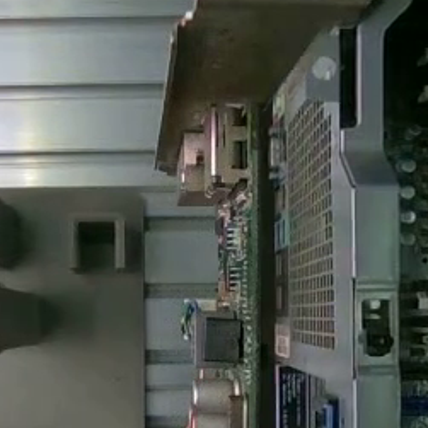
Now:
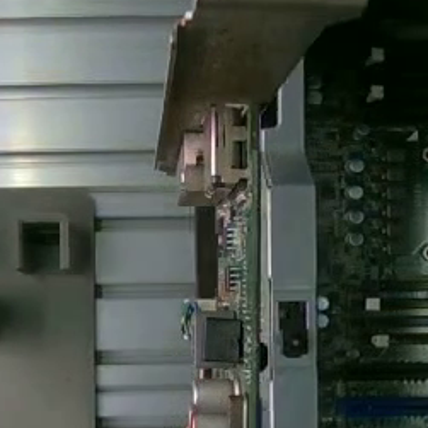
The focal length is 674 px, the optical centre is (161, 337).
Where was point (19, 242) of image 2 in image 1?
[75, 242]
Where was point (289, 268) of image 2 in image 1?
[369, 267]
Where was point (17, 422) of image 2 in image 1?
[67, 421]
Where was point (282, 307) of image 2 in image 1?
[365, 306]
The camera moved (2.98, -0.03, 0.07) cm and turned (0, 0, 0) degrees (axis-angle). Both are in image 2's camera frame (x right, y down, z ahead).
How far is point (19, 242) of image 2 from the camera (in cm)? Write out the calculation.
In image 1: (75, 242)
Lens distortion: small
With the camera's turn undone = (75, 242) rotated by (0, 0, 0) degrees = (75, 242)
Parallax in x = 75 - 19 = 56 px
Pixels from centre = 75 - 161 = -86 px
Depth = (focal length × move right - pixels from centre × move ahead) / parallax = (674 × 2.98 - (-86) × 0.07) / 56 = (2008.52 - (-6.02)) / 56 = 2014.54 / 56 = 36.0 cm
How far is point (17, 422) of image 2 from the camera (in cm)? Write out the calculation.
In image 1: (67, 421)
Lens distortion: small
With the camera's turn undone = (67, 421) rotated by (0, 0, 0) degrees = (67, 421)
Parallax in x = 67 - 17 = 50 px
Pixels from centre = 67 - 161 = -94 px
Depth = (focal length × move right - pixels from centre × move ahead) / parallax = (674 × 2.98 - (-94) × 0.07) / 50 = (2008.52 - (-6.58)) / 50 = 2015.1 / 50 = 40.3 cm
